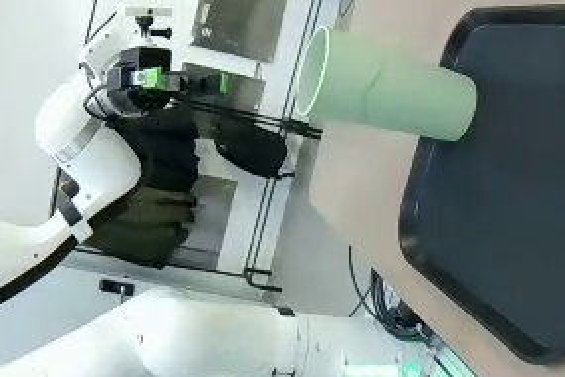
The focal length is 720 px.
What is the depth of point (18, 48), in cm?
405.2
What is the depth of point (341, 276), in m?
3.45
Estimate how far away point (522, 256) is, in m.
0.55
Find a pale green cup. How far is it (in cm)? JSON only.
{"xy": [355, 82], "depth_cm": 62.2}
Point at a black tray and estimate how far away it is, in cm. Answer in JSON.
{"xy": [514, 217], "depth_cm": 57.6}
